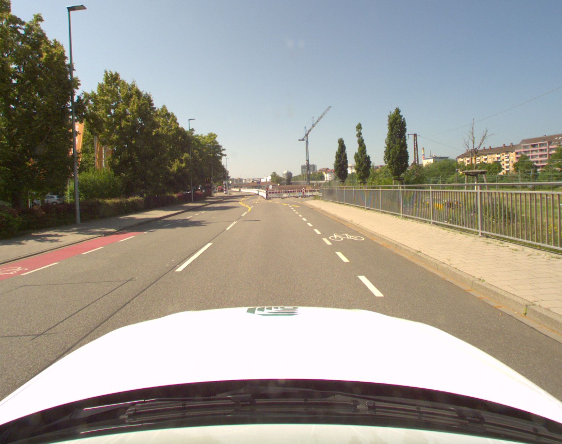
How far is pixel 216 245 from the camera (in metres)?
8.58

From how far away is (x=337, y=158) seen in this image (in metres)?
31.5

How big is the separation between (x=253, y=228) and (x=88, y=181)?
14.3 meters

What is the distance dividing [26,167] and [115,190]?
7006 mm

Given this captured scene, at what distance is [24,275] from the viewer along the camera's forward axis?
6.32 m

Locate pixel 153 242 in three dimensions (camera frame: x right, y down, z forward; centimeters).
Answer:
(-397, 61, 977)

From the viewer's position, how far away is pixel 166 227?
13.8m

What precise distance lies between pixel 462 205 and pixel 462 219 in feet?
6.30

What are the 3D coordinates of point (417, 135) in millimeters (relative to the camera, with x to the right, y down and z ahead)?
(23818, -14976, 55337)

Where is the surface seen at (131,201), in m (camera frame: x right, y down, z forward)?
(-10.15, -1.40, 21.01)

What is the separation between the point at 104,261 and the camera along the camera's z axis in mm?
7212

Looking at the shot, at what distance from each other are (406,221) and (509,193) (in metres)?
4.83

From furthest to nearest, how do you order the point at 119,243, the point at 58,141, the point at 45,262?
the point at 58,141 → the point at 119,243 → the point at 45,262

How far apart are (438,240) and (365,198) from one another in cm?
1004

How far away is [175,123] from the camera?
37272 mm

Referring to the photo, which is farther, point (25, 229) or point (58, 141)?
point (58, 141)

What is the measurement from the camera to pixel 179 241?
9623 millimetres

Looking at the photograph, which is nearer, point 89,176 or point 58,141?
point 58,141

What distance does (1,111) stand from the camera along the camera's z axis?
12.9 m

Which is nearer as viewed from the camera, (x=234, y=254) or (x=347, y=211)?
(x=234, y=254)

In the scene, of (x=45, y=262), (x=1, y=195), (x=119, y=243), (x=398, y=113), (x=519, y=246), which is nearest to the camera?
(x=519, y=246)

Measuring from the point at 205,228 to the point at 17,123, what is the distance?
9440 mm

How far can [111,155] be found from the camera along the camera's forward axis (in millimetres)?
23362
